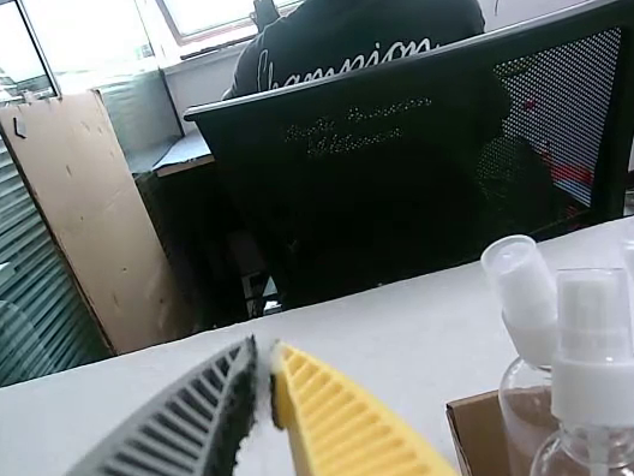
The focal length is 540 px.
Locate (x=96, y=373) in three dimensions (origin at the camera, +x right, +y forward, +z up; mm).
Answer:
(-207, 502, -127)

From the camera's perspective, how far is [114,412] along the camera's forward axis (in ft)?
1.424

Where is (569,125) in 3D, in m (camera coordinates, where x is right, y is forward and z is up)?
(0.269, 0.590, 0.120)

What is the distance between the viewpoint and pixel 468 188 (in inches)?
24.25

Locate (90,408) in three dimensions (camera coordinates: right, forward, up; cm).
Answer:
(-19.0, 45.0, -14.3)

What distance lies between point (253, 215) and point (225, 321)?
116.3 cm

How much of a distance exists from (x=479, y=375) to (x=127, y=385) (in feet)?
0.965

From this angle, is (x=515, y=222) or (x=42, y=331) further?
(x=42, y=331)

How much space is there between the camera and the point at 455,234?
0.655m

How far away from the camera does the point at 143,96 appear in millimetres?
1706

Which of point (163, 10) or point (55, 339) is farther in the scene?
point (163, 10)

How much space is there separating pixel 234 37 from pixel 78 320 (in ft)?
4.220

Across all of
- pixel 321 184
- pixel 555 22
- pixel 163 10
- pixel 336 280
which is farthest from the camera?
pixel 163 10

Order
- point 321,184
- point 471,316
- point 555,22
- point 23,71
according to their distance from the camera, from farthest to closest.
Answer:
point 23,71
point 321,184
point 555,22
point 471,316

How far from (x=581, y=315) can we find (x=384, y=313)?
299 mm

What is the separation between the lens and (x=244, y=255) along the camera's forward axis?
1853mm

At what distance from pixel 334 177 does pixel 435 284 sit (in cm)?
17.8

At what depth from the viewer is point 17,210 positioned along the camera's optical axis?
1.044 m

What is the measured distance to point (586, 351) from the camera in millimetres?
159

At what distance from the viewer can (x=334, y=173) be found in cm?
58.7

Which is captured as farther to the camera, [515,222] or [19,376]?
[19,376]

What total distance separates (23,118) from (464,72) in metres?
0.823

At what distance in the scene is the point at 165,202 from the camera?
154.3 centimetres
